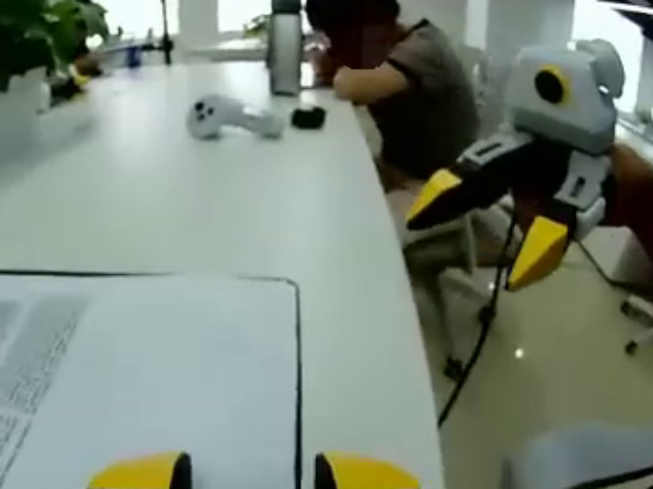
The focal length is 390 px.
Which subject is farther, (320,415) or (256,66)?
(256,66)

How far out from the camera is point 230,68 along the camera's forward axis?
1.282 metres

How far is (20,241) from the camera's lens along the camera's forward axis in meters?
0.242

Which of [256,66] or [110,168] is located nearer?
[110,168]

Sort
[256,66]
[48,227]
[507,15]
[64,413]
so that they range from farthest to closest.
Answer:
1. [507,15]
2. [256,66]
3. [48,227]
4. [64,413]

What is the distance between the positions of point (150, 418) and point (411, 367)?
0.416 feet

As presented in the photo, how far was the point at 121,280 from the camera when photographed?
208 mm

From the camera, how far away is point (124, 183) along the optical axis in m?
0.344

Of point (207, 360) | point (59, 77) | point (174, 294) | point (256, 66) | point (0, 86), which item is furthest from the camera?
point (256, 66)

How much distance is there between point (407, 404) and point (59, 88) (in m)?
1.047

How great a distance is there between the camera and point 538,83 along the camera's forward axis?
21.4 centimetres

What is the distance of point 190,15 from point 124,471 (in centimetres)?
532.6

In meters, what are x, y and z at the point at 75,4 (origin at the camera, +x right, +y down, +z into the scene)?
(-0.347, -0.387, 0.413)

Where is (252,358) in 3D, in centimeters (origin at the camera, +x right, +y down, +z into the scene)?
(-3.3, 5.2, 17.0)

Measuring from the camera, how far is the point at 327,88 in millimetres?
934

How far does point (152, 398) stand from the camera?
0.465 feet

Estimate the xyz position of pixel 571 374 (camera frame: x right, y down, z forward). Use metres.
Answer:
(1.020, 0.465, 1.266)

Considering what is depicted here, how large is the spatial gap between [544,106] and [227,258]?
0.241 meters

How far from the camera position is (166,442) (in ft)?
0.410

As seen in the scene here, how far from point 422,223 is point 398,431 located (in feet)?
0.424

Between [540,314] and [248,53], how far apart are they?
2338mm

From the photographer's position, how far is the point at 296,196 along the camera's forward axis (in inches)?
13.52

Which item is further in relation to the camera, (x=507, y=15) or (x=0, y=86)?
(x=507, y=15)
